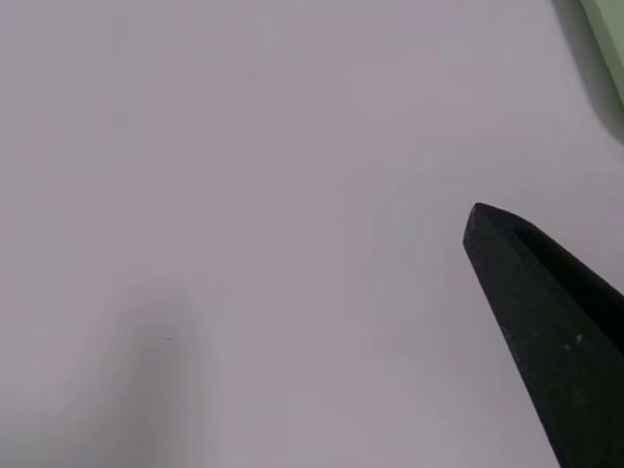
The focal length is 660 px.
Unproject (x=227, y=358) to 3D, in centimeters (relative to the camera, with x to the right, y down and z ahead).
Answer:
(-2.9, 4.2, 22.1)

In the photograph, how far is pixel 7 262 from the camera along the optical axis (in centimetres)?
22.0

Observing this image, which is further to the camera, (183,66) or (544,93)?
(544,93)

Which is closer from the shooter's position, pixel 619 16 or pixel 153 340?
pixel 153 340

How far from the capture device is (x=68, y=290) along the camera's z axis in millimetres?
220

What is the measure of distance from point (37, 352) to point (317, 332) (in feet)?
0.317

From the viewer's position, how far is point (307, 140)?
27.6 cm

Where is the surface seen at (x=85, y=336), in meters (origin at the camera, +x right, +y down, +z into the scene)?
(-0.077, 0.035, 0.214)

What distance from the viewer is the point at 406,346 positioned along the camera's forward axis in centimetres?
23.9

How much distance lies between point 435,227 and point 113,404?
0.457 ft

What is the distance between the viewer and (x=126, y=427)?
0.663 ft

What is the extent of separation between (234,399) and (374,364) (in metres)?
0.050

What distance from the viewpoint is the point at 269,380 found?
22.1 cm

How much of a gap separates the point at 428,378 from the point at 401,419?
1.9cm

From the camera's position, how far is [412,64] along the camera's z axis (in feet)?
1.016

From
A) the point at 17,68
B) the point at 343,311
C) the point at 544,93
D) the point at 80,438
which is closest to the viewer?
the point at 80,438

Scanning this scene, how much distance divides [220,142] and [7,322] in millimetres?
110

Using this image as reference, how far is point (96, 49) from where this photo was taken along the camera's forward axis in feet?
0.911

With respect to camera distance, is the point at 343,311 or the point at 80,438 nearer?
the point at 80,438

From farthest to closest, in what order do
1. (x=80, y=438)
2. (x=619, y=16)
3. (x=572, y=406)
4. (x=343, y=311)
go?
1. (x=619, y=16)
2. (x=343, y=311)
3. (x=80, y=438)
4. (x=572, y=406)

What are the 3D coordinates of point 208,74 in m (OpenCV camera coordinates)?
(-0.045, -0.069, 0.283)

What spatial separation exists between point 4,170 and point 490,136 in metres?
0.201

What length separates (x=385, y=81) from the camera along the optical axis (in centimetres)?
30.1
